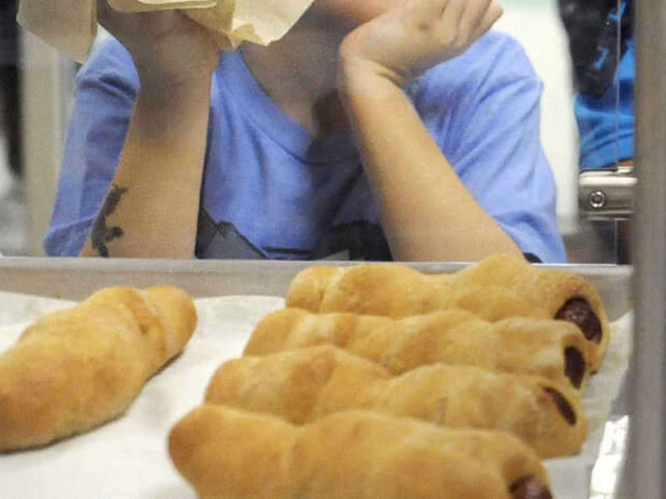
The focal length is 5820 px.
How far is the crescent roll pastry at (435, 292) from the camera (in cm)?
254.0
